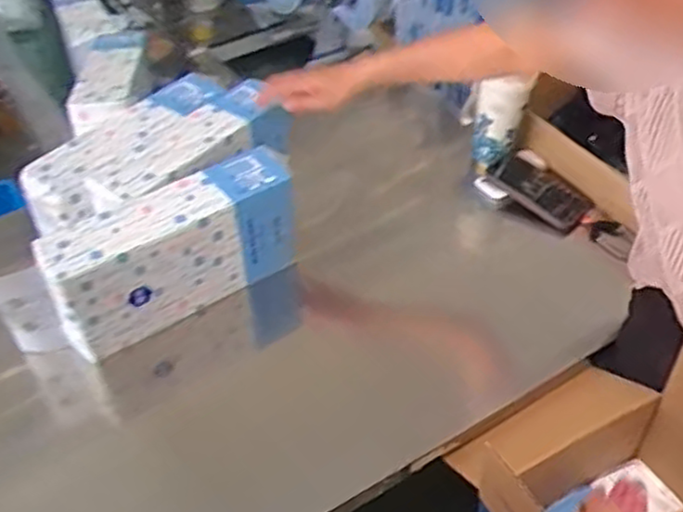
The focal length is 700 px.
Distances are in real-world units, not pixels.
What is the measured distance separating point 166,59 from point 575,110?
61.04 inches

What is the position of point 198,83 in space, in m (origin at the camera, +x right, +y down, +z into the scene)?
(-0.221, -0.266, 1.083)

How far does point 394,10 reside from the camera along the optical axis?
2.050 meters

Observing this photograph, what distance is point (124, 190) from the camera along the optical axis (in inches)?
35.88

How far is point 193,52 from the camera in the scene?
252.2 centimetres

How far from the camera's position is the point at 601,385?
90.6 cm

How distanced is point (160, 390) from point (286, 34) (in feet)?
6.040

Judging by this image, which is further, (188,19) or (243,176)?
(188,19)

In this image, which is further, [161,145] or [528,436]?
[161,145]

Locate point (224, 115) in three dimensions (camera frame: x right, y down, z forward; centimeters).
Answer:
(-17.3, -20.7, 103.4)

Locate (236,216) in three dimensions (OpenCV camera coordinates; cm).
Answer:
(-13.5, -5.1, 90.1)

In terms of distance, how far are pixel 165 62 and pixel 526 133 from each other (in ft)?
5.072

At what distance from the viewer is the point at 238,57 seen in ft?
8.696

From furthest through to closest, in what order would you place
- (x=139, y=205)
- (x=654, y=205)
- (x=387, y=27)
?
1. (x=387, y=27)
2. (x=139, y=205)
3. (x=654, y=205)

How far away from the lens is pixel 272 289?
3.387 feet

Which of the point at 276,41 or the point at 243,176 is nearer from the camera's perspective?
the point at 243,176

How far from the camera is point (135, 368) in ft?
3.113

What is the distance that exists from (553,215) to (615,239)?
9.8 cm

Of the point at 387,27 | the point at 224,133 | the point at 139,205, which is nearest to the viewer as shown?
the point at 139,205

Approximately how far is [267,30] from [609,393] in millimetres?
2015

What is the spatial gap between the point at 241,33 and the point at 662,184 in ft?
7.145

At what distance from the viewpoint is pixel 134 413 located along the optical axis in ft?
3.262

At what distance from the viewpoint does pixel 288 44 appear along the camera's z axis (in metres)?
2.576
